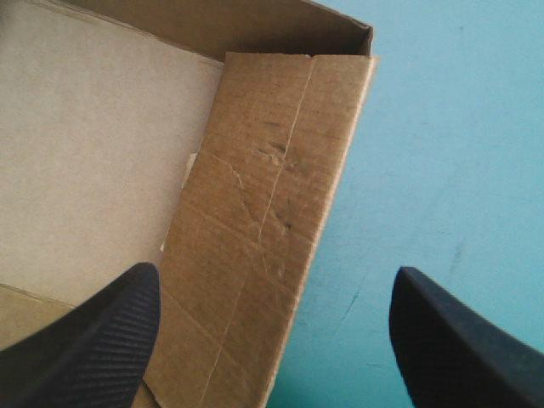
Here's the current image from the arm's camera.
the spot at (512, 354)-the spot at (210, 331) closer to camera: spot at (512, 354)
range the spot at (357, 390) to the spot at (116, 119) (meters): 0.23
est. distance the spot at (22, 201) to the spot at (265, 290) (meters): 0.18
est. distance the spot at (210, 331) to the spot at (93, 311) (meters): 0.11
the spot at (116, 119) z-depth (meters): 0.26
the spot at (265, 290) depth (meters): 0.17
